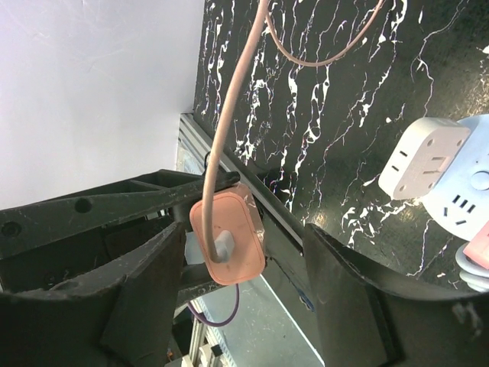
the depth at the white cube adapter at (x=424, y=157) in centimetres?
21.6 cm.
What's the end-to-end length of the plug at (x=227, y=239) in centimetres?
1.4 cm.
